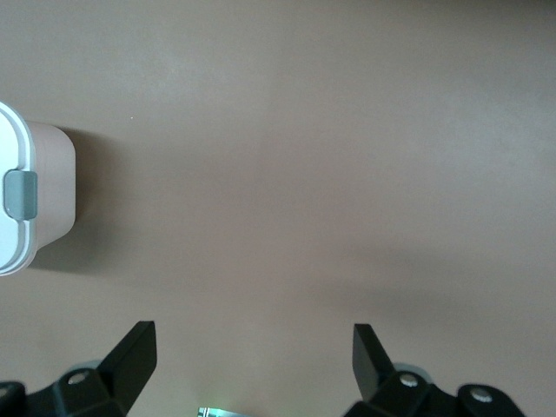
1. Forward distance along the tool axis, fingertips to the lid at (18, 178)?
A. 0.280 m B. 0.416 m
A
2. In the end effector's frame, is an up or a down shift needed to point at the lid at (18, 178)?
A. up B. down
A
